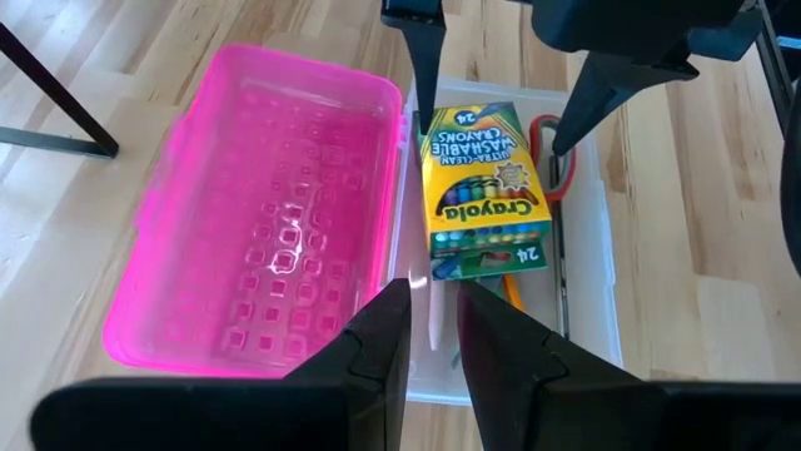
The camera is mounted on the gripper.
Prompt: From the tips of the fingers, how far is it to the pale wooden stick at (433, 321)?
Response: 15.1 centimeters

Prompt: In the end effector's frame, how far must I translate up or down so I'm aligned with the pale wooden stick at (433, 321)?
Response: 8.6 centimeters down

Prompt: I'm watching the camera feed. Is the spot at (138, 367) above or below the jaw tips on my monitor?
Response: below

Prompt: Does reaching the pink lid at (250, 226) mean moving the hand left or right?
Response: left

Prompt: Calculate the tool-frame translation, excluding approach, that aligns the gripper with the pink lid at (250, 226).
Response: 11.5 centimeters left, then 3.6 centimeters down

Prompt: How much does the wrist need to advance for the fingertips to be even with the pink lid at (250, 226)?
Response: 16.3 centimeters

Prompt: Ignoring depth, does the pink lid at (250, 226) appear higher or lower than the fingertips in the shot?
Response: higher

